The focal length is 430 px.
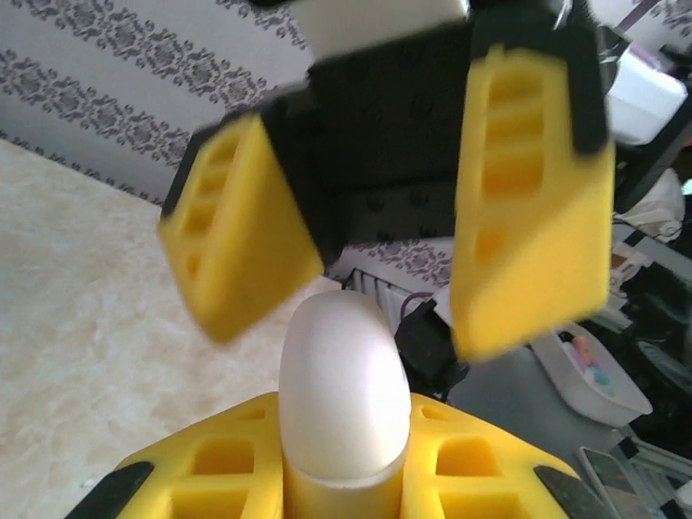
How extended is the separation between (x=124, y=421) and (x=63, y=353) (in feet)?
0.305

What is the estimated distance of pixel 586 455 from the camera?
2.121ft

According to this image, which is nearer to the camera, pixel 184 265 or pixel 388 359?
pixel 388 359

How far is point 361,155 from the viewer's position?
145mm

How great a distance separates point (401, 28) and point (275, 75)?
1.934 ft

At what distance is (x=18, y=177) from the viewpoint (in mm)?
573

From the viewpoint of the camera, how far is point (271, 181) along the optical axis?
0.413 feet

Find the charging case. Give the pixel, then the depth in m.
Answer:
(345, 378), 0.063 m

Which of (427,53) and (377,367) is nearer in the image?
(377,367)

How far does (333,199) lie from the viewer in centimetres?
15.8

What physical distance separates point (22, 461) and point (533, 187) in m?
0.391

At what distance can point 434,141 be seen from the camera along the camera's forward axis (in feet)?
0.441

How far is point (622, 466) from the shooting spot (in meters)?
0.677

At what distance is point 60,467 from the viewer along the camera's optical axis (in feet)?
1.049

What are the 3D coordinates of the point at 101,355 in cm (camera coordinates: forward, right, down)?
(41.4, -23.3, 9.0)

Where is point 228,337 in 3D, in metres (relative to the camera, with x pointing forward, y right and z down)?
(0.103, -0.027, 0.018)

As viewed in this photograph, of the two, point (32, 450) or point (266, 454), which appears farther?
point (32, 450)
